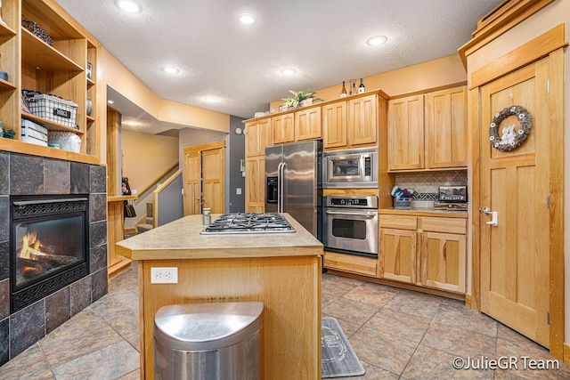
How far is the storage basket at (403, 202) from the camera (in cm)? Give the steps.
Opposite edges: (393, 202), (411, 201)
Physical size: about 21.8 cm
Size in the image = sqrt((411 - 393)^2 + (202 - 201)^2) = 18 px
Focal length: about 280 px
Depth = focal length * physical size / size in the image = 280 * 21.8 / 18 = 339.1 cm
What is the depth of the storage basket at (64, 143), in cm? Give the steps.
Opposite edges: (48, 136), (81, 143)
Physical size: about 31.4 cm
Size in the image = sqrt((81 - 48)^2 + (143 - 136)^2) = 34 px
Depth = focal length * physical size / size in the image = 280 * 31.4 / 34 = 258.6 cm
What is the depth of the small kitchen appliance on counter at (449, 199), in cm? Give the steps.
Opposite edges: (434, 202), (467, 202)
Physical size: about 37.2 cm
Size in the image = 467 - 434 = 33 px
Depth = focal length * physical size / size in the image = 280 * 37.2 / 33 = 315.6 cm
